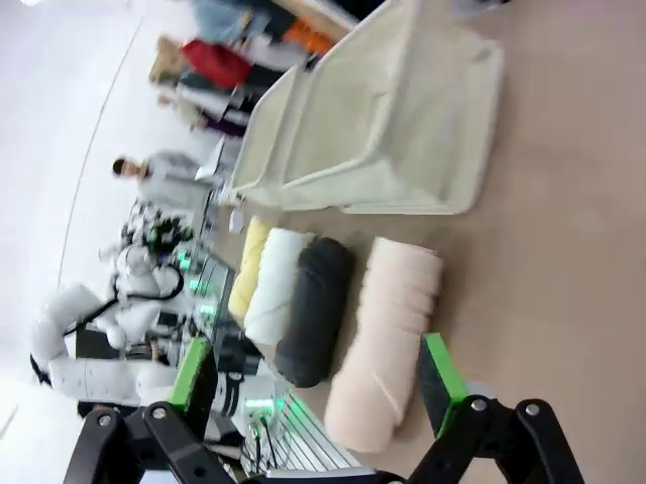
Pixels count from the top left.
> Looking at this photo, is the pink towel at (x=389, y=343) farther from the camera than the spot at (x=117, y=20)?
No
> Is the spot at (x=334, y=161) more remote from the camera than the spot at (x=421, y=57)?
Yes
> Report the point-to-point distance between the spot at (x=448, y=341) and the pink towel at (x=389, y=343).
That's roughly 61 millimeters.
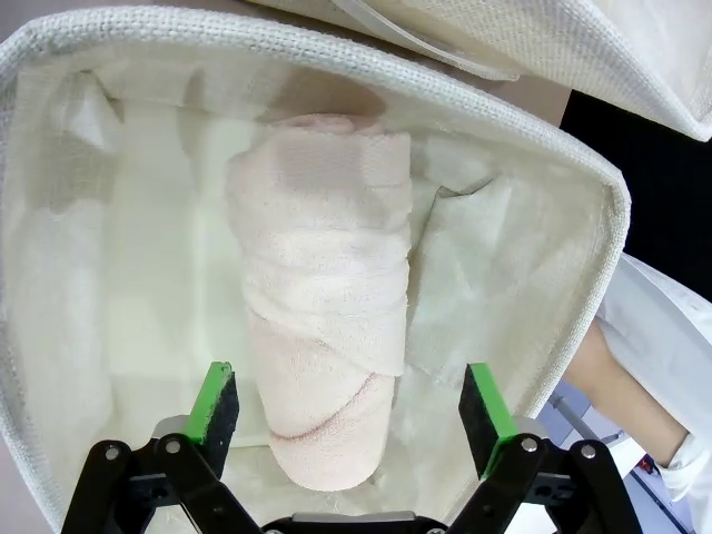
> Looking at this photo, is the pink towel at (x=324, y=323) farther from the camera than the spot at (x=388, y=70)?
Yes
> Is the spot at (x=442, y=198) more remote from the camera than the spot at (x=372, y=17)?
Yes
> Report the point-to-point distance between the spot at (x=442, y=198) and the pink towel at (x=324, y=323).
That's roughly 107 millimeters.
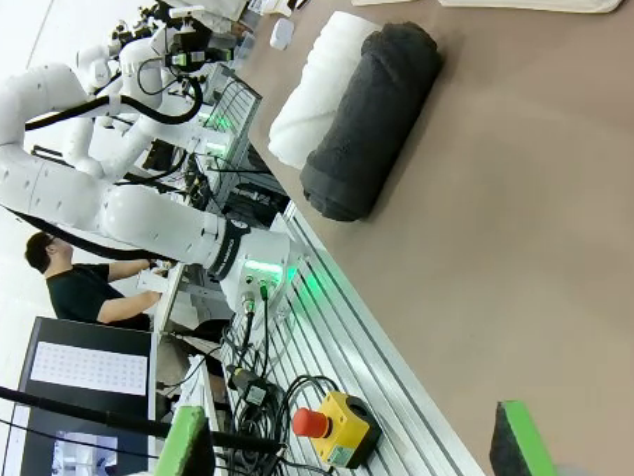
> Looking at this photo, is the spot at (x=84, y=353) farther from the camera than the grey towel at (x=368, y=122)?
Yes
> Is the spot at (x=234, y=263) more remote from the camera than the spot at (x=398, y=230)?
Yes
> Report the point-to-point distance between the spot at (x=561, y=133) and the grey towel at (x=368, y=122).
That's roughly 200 millimeters.
